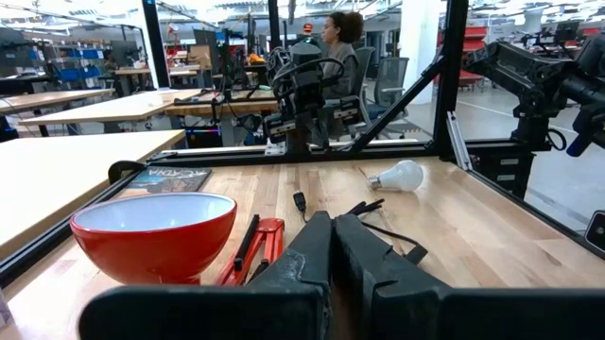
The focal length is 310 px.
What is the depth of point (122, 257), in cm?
20.0
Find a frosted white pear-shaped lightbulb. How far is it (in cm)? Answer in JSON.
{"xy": [402, 178], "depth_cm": 56.3}
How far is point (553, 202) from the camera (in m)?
2.290
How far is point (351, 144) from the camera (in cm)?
77.2
